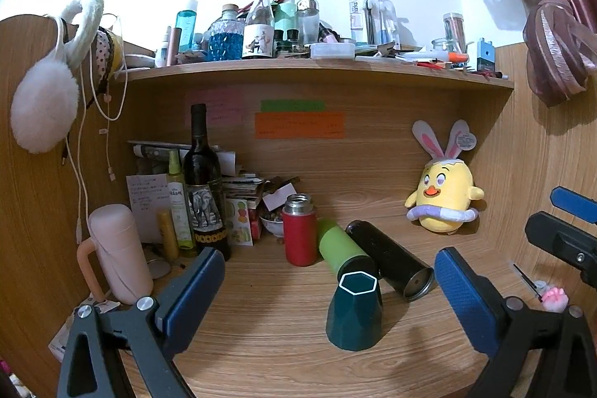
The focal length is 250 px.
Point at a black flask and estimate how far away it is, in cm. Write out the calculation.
Position in the image: (388, 260)
Opposite edges: (378, 271), (401, 245)
Apparent span = √((401 − 378)² + (271 − 245)²) = 35 px
True span ≈ 5.7 cm
Depth = focal length × true span ÷ apparent span = 250 × 5.7 ÷ 35 = 40.7 cm
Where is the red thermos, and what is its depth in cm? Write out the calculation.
Position in the image: (299, 236)
Opposite edges: (283, 231), (317, 228)
Apparent span = √((317 − 283)² + (231 − 228)²) = 34 px
True span ≈ 6.1 cm
Depth = focal length × true span ÷ apparent span = 250 × 6.1 ÷ 34 = 44.9 cm
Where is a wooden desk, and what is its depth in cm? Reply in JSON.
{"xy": [288, 373], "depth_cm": 22.6}
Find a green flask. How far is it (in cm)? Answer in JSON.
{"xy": [341, 251], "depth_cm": 40.1}
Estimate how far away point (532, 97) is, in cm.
35.3
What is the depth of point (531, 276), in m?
0.348
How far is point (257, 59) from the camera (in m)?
0.333
